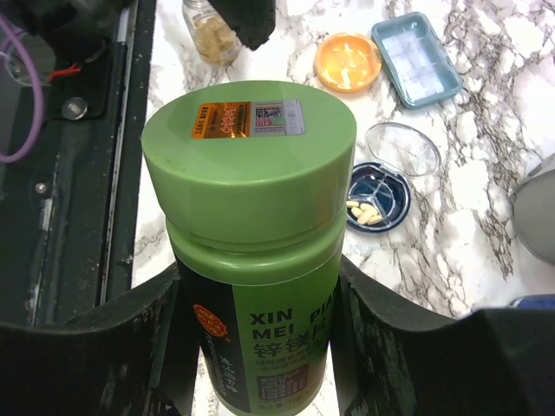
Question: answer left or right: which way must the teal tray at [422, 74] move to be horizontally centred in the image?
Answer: left

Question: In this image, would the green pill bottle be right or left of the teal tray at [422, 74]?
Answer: left

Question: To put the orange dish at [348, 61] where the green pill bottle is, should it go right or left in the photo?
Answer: left

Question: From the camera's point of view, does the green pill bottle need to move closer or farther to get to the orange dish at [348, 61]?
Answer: farther

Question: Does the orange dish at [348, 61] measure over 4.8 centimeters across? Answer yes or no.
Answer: yes

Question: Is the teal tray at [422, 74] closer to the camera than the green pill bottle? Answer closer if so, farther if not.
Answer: farther

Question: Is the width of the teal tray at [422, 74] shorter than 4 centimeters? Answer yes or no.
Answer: no

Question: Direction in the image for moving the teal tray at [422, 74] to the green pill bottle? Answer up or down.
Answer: down

